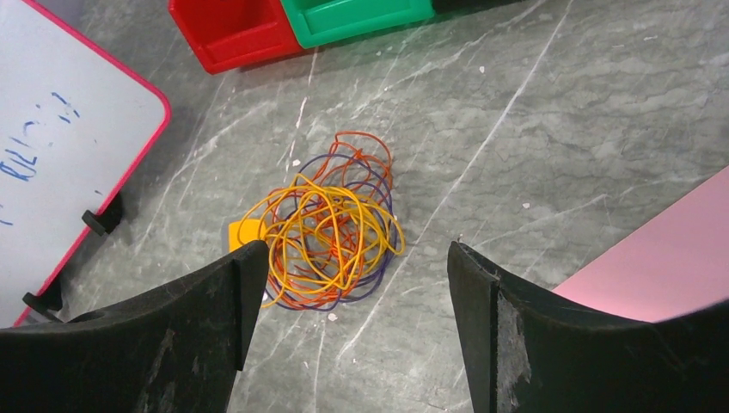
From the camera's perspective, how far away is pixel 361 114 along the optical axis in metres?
0.323

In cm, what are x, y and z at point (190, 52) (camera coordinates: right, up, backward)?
(-22.0, 18.5, -45.0)

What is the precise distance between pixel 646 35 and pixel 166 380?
305 mm

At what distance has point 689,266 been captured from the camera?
0.676ft

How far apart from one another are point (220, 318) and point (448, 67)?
258mm

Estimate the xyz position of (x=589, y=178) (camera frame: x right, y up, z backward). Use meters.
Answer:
(0.139, 0.017, -0.236)

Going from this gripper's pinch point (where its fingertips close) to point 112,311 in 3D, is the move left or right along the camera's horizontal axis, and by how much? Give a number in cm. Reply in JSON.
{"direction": "left", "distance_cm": 5.0}

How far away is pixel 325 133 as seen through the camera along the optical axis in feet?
1.107

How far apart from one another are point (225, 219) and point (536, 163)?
291 millimetres

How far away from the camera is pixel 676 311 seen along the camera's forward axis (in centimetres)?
20.5

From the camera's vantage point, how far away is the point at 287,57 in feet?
1.226

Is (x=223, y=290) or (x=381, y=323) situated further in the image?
(x=381, y=323)

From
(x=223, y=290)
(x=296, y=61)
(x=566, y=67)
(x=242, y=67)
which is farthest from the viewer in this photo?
(x=242, y=67)

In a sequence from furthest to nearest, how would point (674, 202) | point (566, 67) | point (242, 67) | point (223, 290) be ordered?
point (242, 67)
point (566, 67)
point (674, 202)
point (223, 290)

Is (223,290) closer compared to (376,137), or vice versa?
(223,290)

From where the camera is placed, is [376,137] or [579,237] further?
[376,137]

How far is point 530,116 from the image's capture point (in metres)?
0.259

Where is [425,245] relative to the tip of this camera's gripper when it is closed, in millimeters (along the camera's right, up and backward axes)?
(47, -12, -129)

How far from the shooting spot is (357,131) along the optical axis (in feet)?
1.055

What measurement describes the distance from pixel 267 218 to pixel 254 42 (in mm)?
162

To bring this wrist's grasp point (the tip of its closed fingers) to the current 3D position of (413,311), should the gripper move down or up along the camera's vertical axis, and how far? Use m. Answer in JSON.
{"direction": "down", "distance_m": 0.060}

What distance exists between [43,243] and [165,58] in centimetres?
26.5

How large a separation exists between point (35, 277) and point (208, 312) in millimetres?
522

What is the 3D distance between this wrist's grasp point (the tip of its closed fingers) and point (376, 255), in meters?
0.128

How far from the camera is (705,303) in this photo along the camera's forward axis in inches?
7.89

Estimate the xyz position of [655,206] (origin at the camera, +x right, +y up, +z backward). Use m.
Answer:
(0.168, -0.001, -0.219)

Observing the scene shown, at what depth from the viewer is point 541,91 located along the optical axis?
25.8 centimetres
